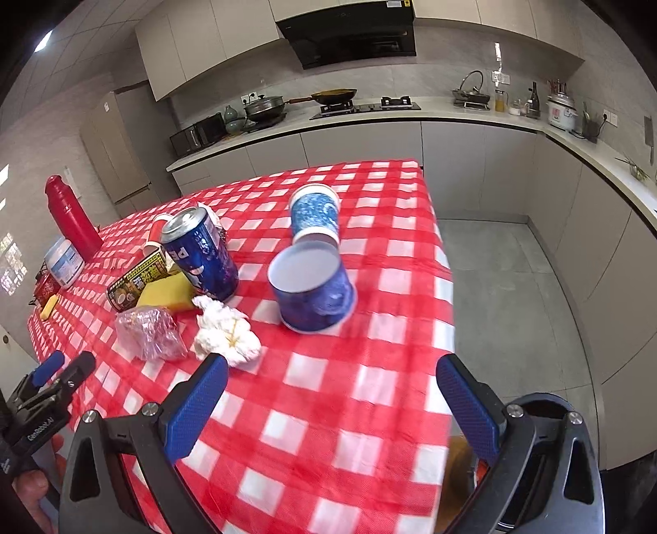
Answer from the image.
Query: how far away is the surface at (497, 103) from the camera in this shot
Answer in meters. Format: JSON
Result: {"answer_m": 1.20}
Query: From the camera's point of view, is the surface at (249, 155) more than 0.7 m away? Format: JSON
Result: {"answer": true}
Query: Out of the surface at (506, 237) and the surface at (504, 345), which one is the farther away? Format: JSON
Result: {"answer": "surface at (506, 237)"}
